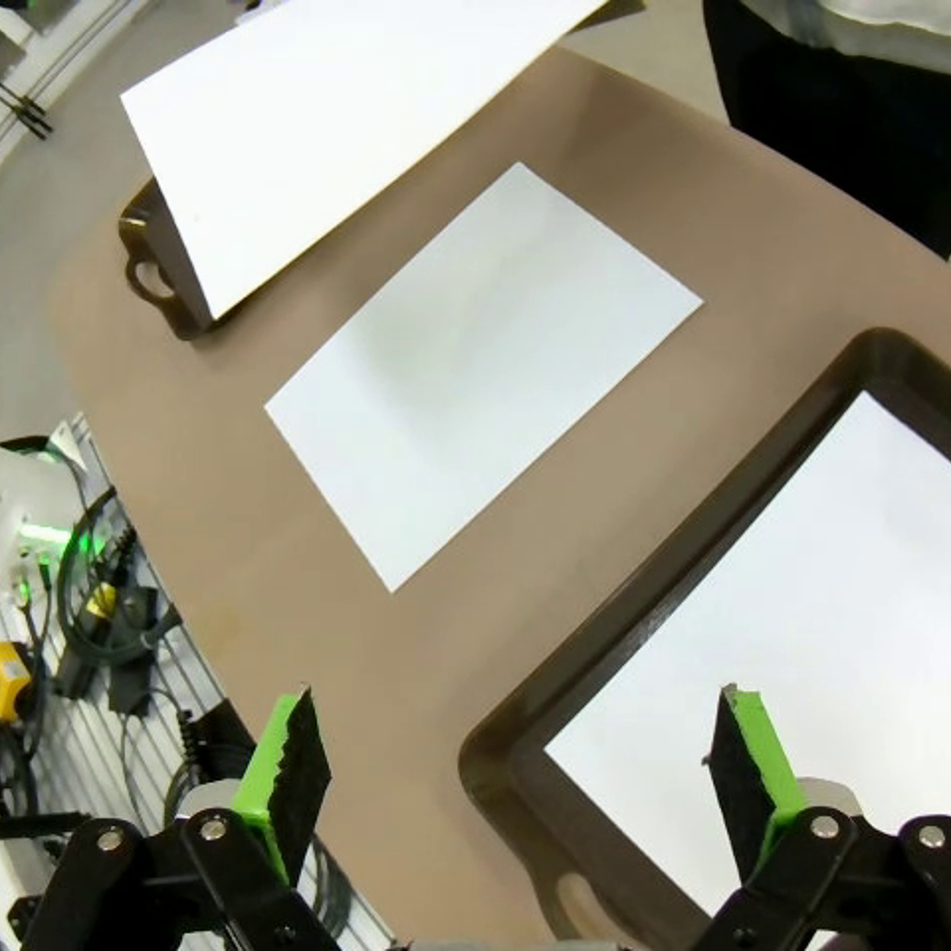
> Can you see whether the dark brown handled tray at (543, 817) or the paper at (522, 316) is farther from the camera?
The farther one is the paper.
